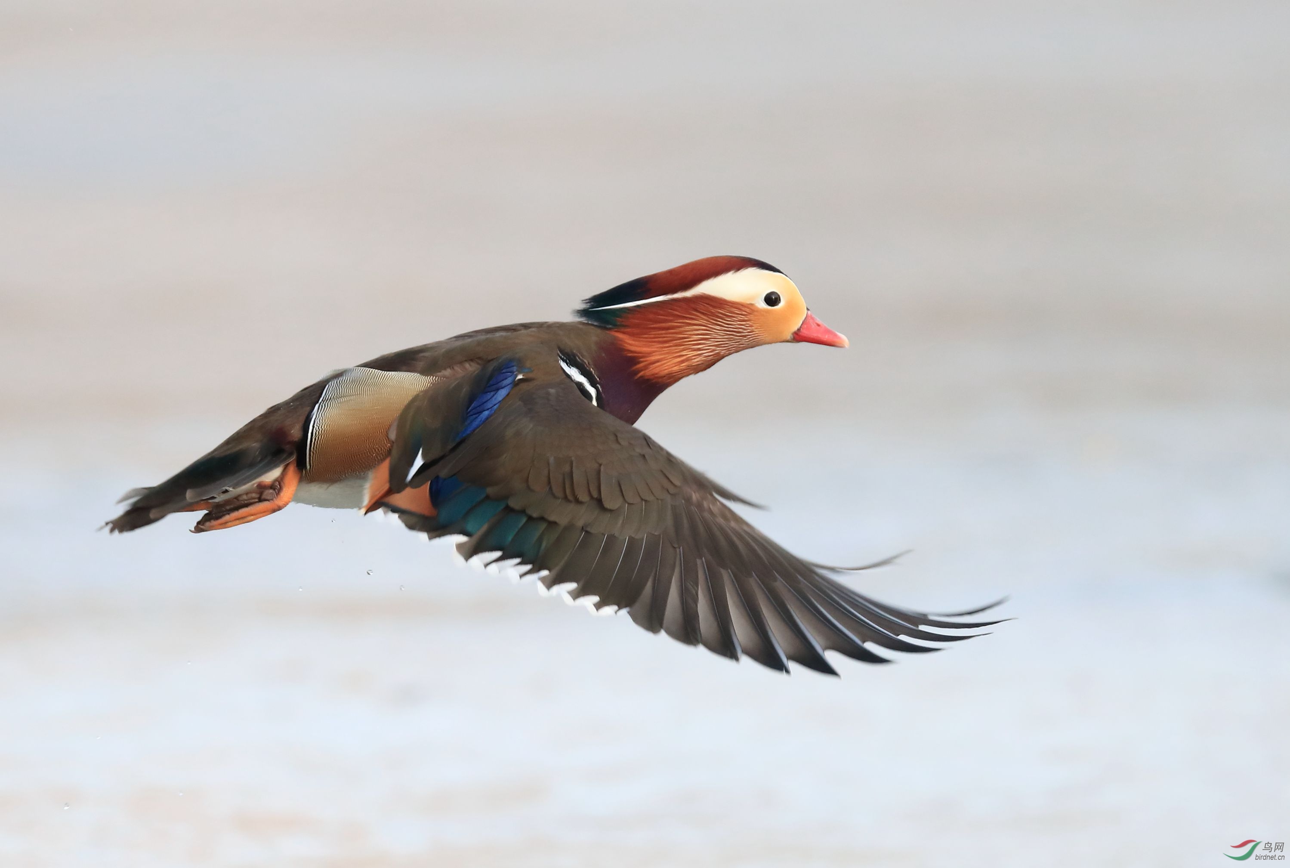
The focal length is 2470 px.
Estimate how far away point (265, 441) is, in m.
1.446
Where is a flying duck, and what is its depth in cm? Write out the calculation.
Pixel: (565, 470)
Endpoints: (127, 495), (978, 612)
Size in pixels = √((978 − 127)² + (612 − 495)²) = 859 px
Actual size ≈ 49.0 cm
Distance from the camera = focal length × actual size / size in pixels = 2470 × 49.0 / 859 = 140.9 cm
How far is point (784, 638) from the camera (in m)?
1.343
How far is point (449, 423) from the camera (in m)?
1.414
